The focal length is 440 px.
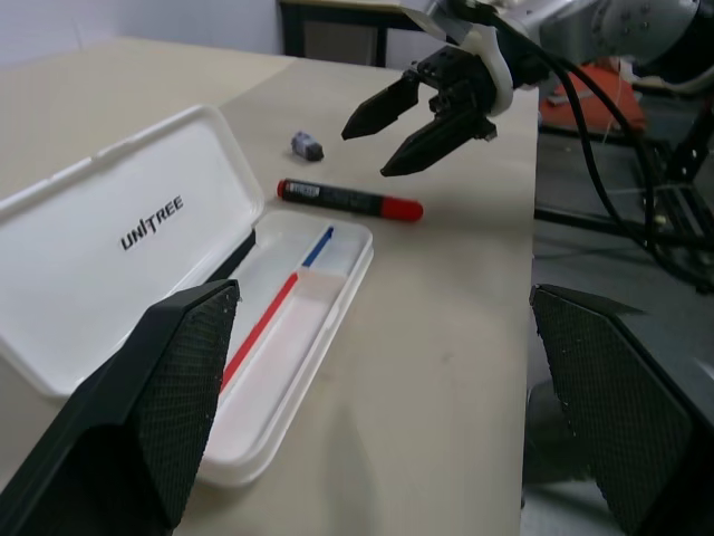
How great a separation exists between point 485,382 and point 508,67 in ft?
0.71

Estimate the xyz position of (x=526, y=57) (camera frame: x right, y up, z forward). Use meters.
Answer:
(0.119, 0.149, 0.305)

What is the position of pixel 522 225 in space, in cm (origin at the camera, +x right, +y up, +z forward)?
(14.0, 3.7, 36.7)

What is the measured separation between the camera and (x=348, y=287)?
0.28 metres

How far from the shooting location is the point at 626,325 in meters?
0.07

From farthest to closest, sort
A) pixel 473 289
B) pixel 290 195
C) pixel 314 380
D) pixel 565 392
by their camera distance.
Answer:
pixel 290 195 > pixel 473 289 > pixel 314 380 > pixel 565 392

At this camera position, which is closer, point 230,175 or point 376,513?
point 376,513

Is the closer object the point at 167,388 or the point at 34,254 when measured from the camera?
the point at 167,388

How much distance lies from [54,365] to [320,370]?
130 mm

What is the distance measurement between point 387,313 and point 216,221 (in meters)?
0.13

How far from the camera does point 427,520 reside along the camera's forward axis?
7.37 inches

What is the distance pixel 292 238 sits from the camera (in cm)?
33.2

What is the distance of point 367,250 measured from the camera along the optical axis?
312 millimetres

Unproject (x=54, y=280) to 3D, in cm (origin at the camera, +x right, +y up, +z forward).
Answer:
(-14.8, -0.6, 21.2)

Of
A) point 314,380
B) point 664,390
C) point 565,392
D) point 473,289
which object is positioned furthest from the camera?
point 473,289

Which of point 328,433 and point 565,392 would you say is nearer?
point 565,392

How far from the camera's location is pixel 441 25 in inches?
11.56

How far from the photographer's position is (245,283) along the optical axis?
0.29m

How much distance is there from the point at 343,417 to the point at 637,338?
0.579 feet

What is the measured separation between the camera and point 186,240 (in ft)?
0.92

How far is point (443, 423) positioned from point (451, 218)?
0.641ft

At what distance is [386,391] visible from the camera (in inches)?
9.34

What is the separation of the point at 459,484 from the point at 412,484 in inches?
0.86
